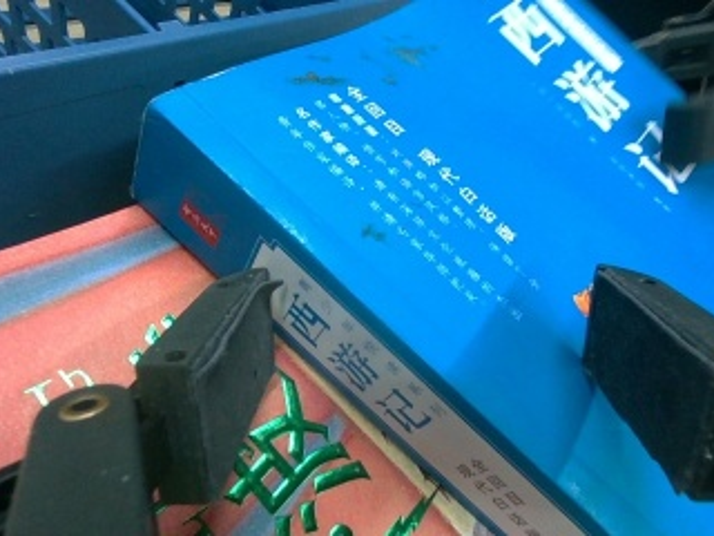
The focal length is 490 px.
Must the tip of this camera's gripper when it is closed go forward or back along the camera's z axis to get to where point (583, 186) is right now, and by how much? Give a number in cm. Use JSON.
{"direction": "forward", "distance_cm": 3.3}

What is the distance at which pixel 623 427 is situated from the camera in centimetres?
8.9

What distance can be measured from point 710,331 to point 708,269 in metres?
0.105

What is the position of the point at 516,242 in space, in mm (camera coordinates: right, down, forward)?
(40, -6, 118)

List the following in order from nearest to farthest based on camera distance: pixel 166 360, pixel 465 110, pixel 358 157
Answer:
1. pixel 166 360
2. pixel 358 157
3. pixel 465 110

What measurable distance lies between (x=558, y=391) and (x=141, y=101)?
5.07 inches

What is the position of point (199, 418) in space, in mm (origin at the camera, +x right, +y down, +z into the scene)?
(-20, 20, 64)

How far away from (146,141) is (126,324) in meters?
0.039

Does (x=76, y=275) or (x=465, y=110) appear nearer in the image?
(x=76, y=275)

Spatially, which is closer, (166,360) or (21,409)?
(166,360)

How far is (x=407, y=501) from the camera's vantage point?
0.105 metres

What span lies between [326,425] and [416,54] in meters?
0.110

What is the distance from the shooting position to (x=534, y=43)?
6.79 inches

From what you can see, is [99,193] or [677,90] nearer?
[99,193]

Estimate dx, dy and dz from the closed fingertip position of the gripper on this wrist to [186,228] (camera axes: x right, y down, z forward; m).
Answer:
(-0.056, -0.017, 0.002)

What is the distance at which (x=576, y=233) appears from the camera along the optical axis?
0.133 meters

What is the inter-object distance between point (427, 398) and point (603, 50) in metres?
0.169

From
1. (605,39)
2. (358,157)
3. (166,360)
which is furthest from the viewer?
(605,39)

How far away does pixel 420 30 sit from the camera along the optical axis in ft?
0.500

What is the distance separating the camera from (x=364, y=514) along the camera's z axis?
100 mm

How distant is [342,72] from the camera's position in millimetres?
131

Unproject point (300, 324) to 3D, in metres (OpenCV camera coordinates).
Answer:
(-0.011, 0.011, 0.098)

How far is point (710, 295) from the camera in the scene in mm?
140

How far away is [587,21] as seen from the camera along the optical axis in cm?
19.3

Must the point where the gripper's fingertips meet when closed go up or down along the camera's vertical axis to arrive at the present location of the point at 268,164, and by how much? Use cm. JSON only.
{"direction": "up", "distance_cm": 3.0}

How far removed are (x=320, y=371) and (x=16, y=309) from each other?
61 mm

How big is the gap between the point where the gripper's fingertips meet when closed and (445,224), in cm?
2.0
